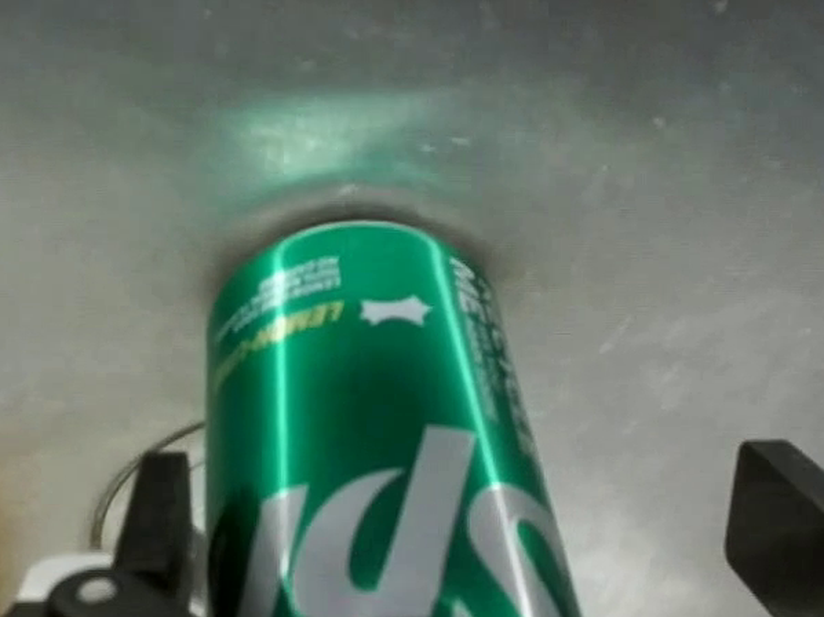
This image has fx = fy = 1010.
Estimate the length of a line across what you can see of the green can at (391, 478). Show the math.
Physical size ≈ 5.2 cm
Endpoints: (212, 526), (533, 441)
Size in the image = sqrt((533 - 212)^2 + (526 - 441)^2) = 332 px
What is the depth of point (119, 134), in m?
0.170
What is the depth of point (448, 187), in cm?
18.1
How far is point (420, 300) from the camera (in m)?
0.167
